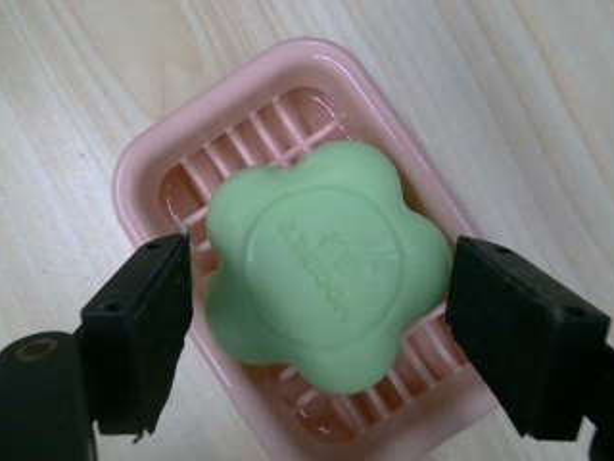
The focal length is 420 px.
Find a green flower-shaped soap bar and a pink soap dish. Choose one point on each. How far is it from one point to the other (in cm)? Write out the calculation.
Green flower-shaped soap bar: at (332, 273), depth: about 10.0 cm
Pink soap dish: at (302, 100), depth: about 13.5 cm
Offset in the image plane: about 5.2 cm
Depth offset = 13.5 - 10.0 = 3.5 cm
Total distance = sqrt(offset in the image plane^2 + depth offset^2) = sqrt(5.2^2 + 3.5^2) = 6.3 cm
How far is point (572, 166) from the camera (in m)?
0.148
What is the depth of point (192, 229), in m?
0.131
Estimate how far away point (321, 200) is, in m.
0.101
